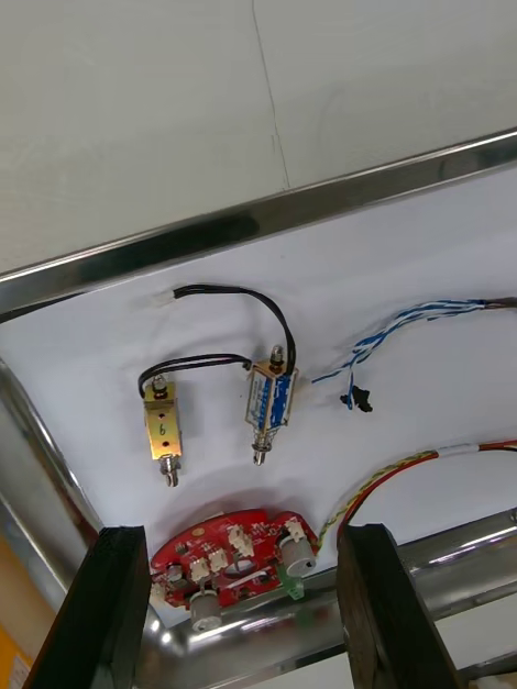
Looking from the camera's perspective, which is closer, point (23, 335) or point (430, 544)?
point (23, 335)

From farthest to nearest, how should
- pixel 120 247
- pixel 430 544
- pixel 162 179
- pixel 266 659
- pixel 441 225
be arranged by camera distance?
1. pixel 430 544
2. pixel 266 659
3. pixel 441 225
4. pixel 162 179
5. pixel 120 247

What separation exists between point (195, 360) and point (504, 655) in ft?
1.21

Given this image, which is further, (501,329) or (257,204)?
(501,329)

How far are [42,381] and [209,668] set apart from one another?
0.643 ft

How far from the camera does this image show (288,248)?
0.18m

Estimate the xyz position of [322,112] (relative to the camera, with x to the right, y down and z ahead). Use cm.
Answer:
(2.4, -8.9, 16.3)

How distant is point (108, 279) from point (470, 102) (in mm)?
157

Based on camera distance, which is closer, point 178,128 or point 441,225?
point 178,128

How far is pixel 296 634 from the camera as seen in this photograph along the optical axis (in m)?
0.26

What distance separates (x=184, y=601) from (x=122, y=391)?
13.6 centimetres

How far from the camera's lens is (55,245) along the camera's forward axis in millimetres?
163

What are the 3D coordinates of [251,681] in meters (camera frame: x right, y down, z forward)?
(-0.004, 0.193, 0.248)

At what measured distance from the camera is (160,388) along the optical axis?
182 millimetres

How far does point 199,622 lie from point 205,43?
268mm

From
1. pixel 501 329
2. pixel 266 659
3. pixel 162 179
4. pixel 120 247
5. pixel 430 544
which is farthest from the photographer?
pixel 430 544

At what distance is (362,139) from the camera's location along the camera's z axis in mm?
169

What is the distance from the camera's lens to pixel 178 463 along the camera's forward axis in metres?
0.21

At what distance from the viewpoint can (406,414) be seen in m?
0.23

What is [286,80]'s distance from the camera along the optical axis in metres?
0.16

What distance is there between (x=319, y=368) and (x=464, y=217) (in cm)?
9.3

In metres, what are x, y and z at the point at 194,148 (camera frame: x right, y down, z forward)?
(-0.024, -0.073, 0.159)

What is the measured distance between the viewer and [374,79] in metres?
0.16
